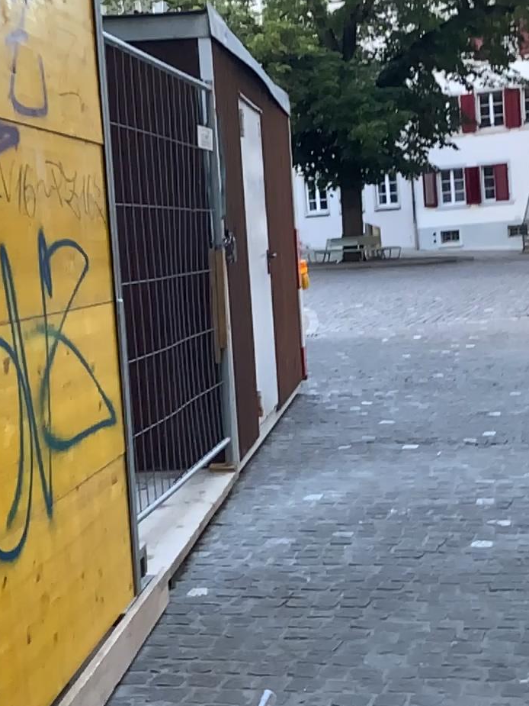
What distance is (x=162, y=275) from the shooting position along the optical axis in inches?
192

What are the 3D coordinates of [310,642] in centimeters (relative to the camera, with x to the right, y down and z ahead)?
(15, 92, 384)

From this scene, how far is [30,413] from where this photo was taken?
314 cm

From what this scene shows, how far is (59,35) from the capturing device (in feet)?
11.6

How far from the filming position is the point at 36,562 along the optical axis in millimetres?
3120

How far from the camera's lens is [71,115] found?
361 centimetres

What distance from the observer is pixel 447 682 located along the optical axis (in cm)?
343

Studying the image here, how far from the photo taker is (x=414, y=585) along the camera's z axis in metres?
4.28

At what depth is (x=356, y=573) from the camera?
4454 millimetres

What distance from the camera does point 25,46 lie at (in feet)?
10.8
